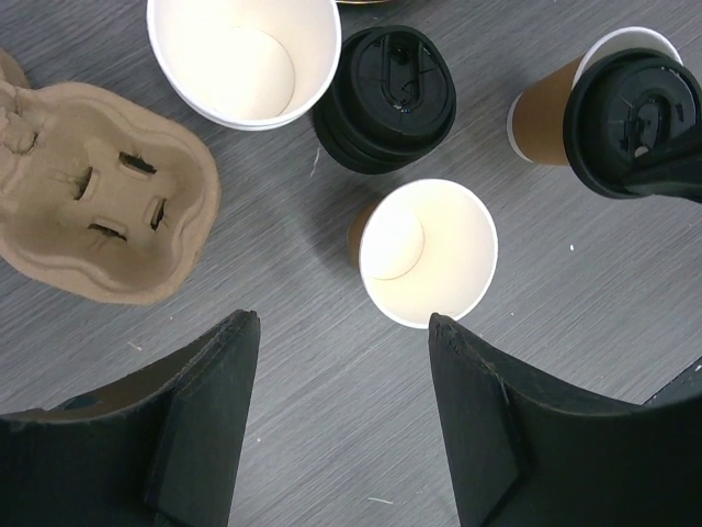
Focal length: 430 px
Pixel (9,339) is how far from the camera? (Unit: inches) around 11.3 in
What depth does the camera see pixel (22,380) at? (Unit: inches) around 11.5 in
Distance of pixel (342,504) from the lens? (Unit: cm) around 36.7 cm
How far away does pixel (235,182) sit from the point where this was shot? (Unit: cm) around 30.7 cm
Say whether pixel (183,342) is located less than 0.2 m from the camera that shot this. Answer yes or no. no
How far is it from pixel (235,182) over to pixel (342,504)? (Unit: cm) around 28.1 cm
